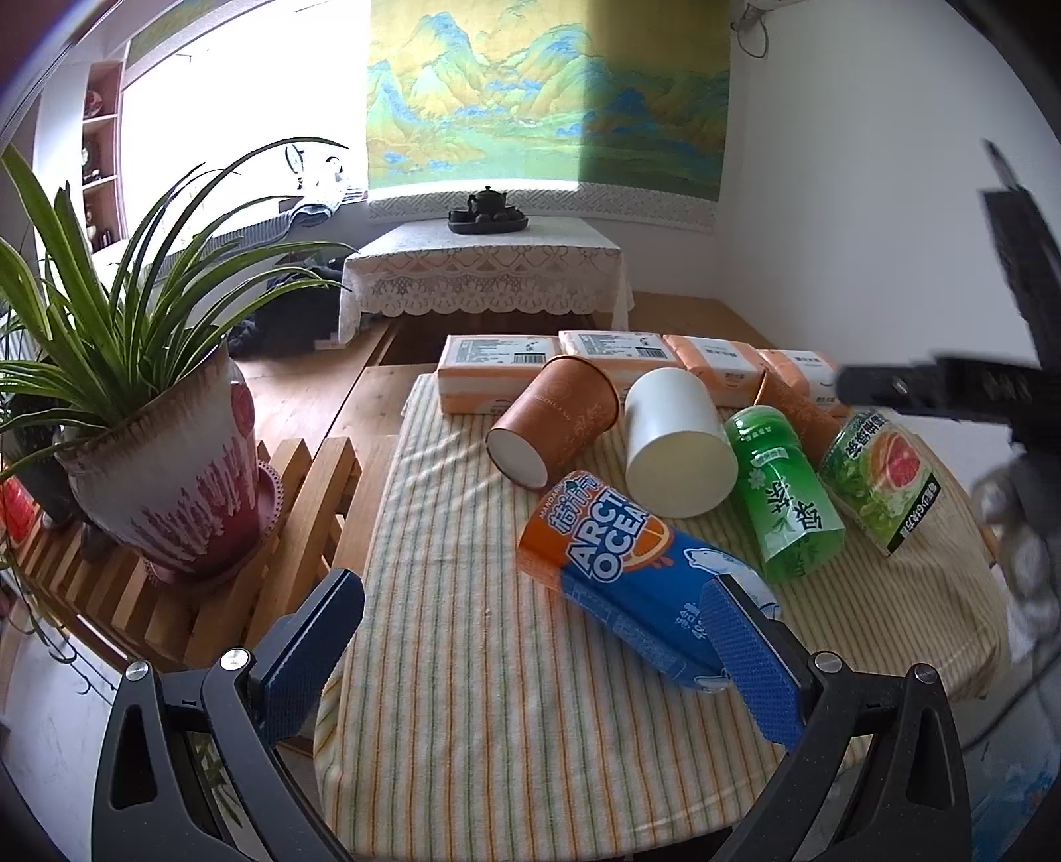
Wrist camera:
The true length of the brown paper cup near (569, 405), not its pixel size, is 10.5 cm.
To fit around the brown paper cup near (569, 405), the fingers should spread 5.7 cm.
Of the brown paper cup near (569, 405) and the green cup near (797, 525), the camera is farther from the brown paper cup.
